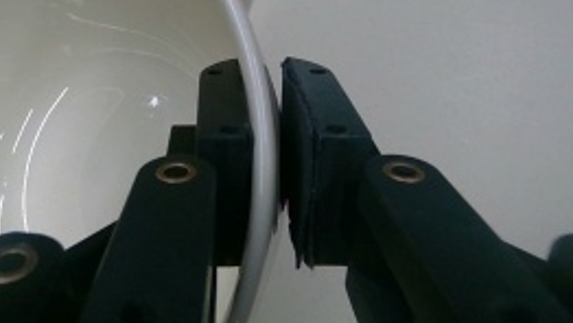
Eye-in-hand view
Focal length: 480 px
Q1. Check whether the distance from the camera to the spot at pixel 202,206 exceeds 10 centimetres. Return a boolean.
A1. false

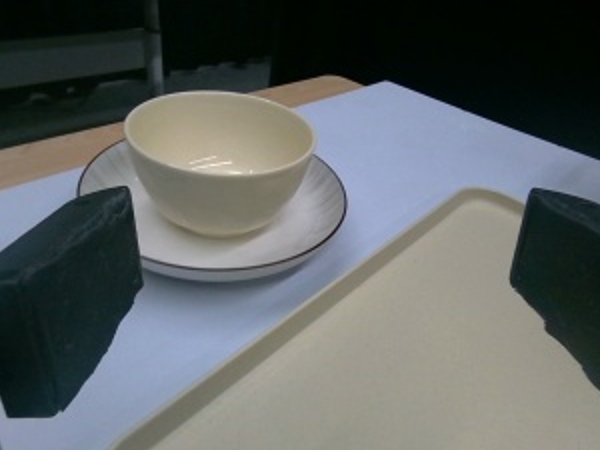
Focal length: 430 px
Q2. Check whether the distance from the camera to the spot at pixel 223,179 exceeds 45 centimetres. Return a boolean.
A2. false

